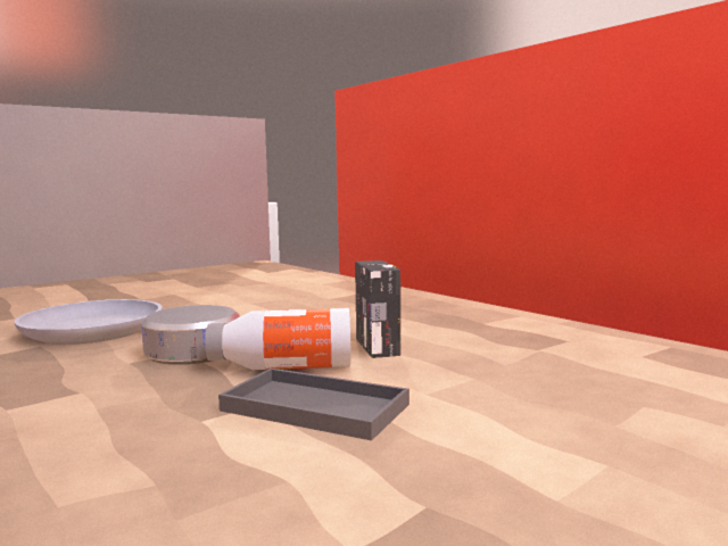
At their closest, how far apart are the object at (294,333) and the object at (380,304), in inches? approx. 0.7 inches
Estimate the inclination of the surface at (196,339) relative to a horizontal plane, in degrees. approx. 90 deg
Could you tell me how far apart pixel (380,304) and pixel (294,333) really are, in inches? approx. 3.2 inches
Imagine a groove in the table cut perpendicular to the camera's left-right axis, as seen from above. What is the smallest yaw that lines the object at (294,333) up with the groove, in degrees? approx. 86 deg
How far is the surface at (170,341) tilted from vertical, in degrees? approx. 0 deg
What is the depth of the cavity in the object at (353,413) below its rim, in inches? approx. 0.4 inches
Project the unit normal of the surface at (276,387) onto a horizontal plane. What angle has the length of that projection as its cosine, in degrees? approx. 88 deg
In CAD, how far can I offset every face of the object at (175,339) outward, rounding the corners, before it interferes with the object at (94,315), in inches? approx. 1.6 inches
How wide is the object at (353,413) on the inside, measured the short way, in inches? approx. 2.2 inches
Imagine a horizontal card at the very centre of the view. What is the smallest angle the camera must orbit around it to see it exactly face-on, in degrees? approx. 81 deg
